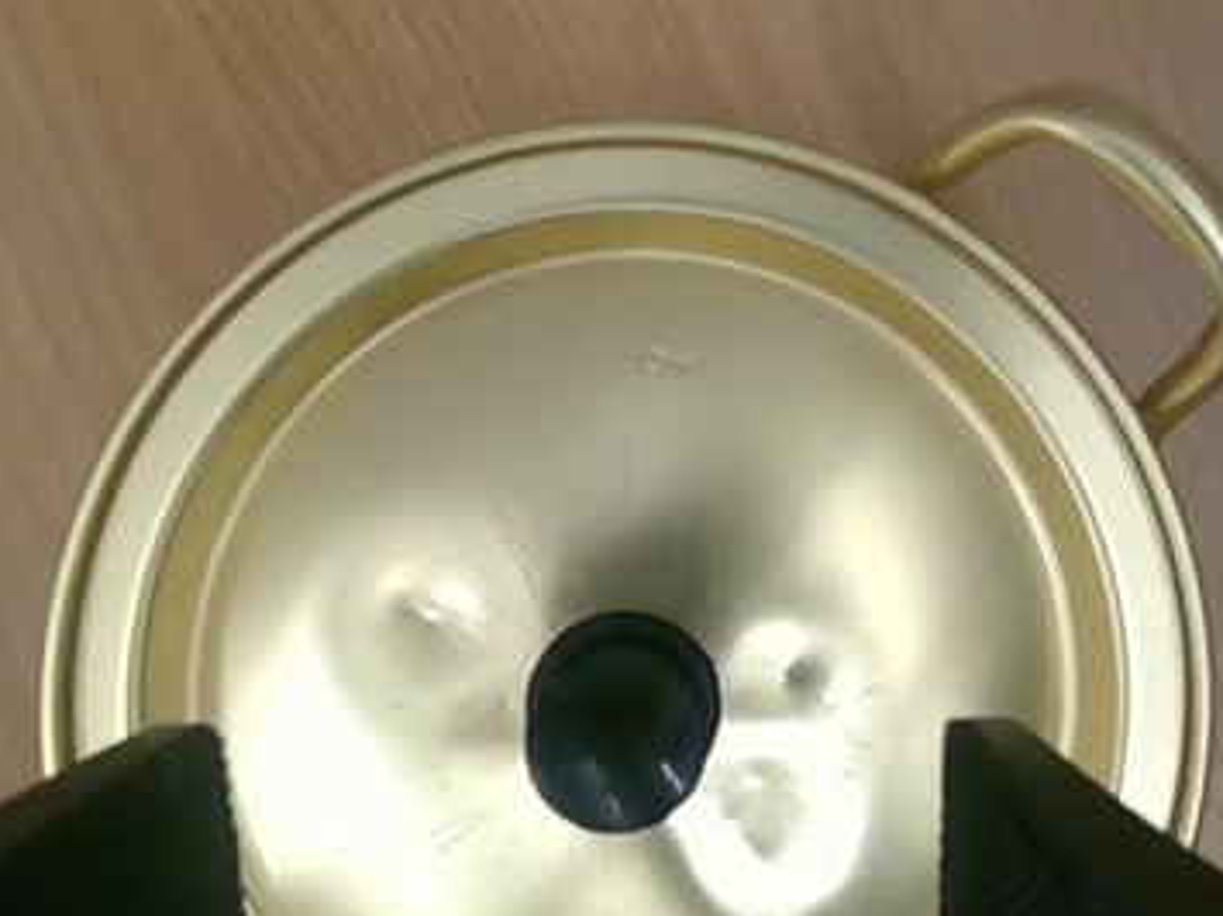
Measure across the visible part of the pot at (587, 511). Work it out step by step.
Actual size ~ 17.4 cm
Opposite edges: (46, 674), (1207, 674)
Size in pixels = 1207 - 46 = 1161 px
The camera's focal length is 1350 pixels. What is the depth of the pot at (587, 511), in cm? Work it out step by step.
Depth = focal length * actual size / size in pixels = 1350 * 17.4 / 1161 = 20.2 cm
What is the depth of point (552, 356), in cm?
20.3
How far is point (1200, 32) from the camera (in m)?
0.274
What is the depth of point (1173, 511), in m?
0.204
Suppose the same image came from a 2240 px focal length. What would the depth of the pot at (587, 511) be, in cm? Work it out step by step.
Depth = focal length * actual size / size in pixels = 2240 * 17.4 / 1161 = 33.6 cm
